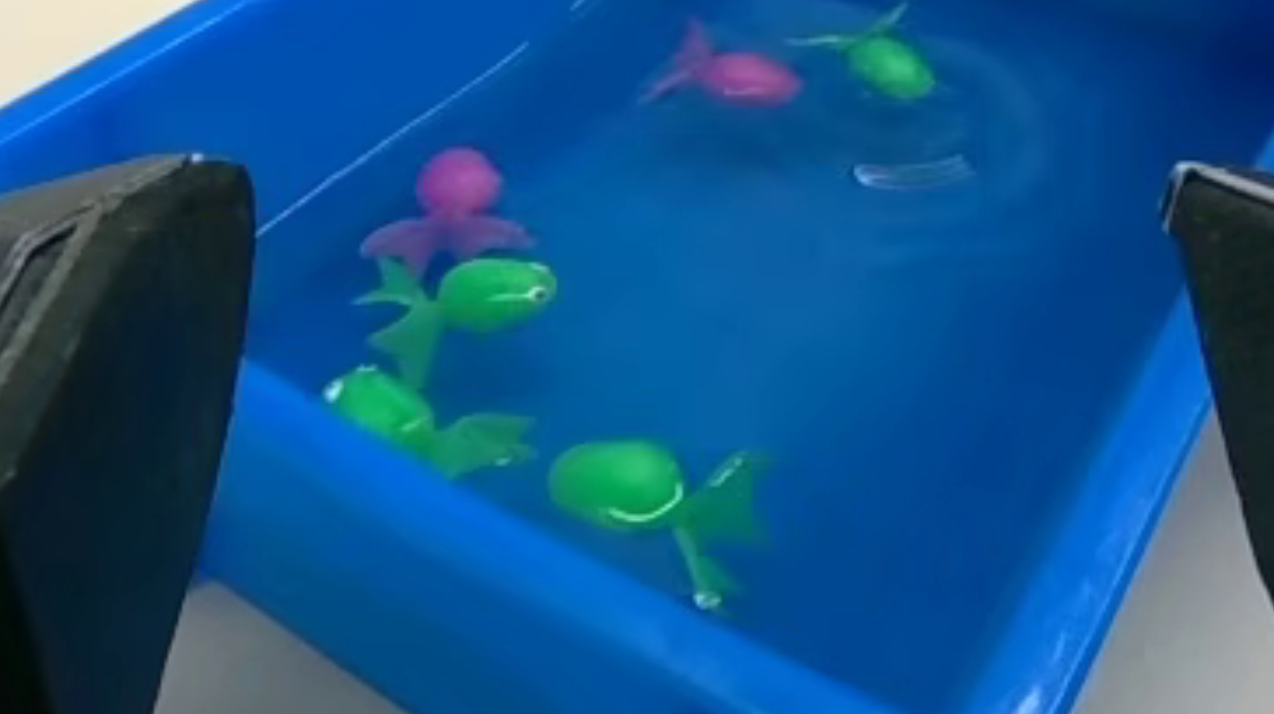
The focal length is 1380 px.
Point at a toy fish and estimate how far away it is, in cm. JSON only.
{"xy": [453, 295], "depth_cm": 27.7}
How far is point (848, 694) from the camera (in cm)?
14.3
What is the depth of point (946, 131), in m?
0.327
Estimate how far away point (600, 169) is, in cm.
31.8
